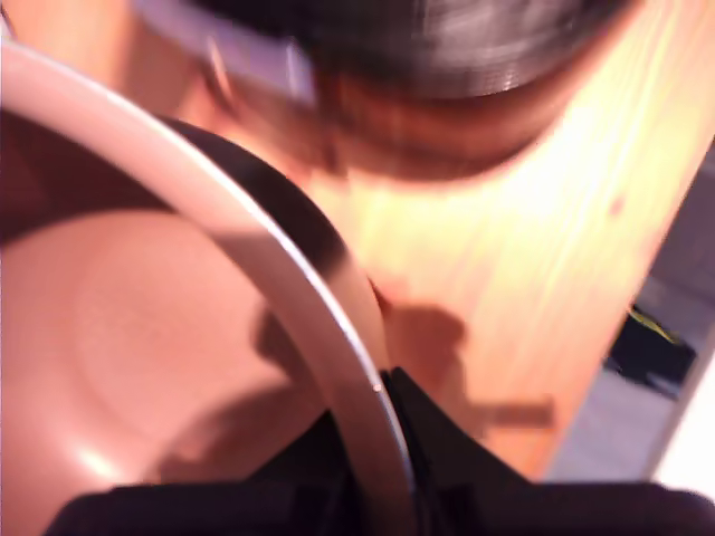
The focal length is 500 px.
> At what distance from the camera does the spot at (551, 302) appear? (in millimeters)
337 mm
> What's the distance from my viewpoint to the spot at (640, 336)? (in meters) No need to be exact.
0.97 m
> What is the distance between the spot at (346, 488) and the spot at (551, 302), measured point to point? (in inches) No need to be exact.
11 in
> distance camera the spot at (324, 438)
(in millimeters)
94 mm
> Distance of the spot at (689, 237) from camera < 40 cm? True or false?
false
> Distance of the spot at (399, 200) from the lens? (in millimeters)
343 mm
